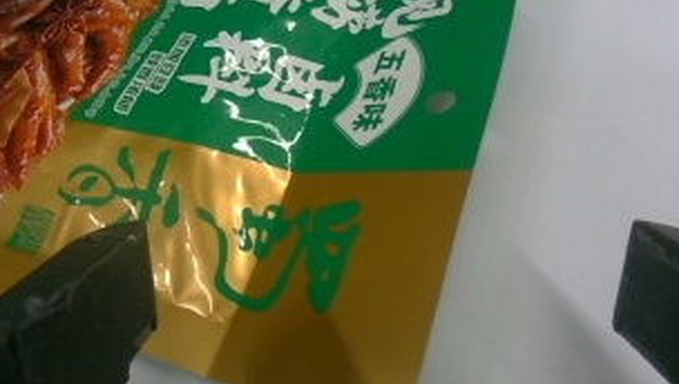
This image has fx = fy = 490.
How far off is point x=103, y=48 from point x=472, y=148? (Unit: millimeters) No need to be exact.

138

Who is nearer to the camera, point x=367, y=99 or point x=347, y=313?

point x=347, y=313

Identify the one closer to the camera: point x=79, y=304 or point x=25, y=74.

point x=79, y=304

